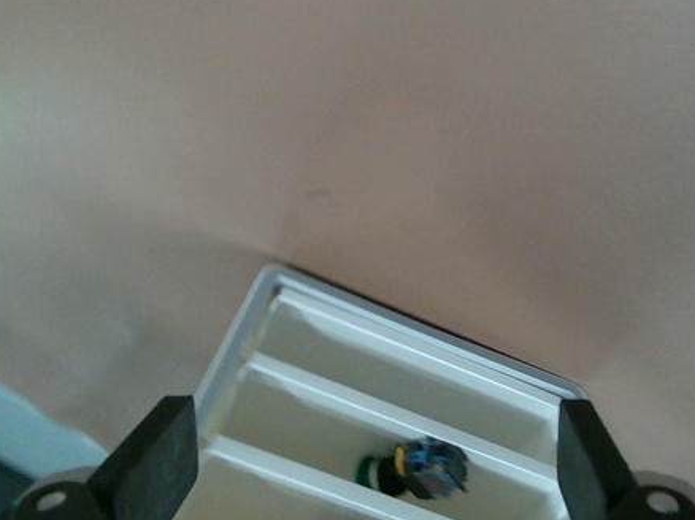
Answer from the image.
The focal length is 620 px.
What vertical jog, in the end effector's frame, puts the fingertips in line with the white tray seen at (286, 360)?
down 8.7 cm
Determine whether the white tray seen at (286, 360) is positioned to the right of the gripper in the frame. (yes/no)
no
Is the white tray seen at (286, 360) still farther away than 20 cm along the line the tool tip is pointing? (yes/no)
yes
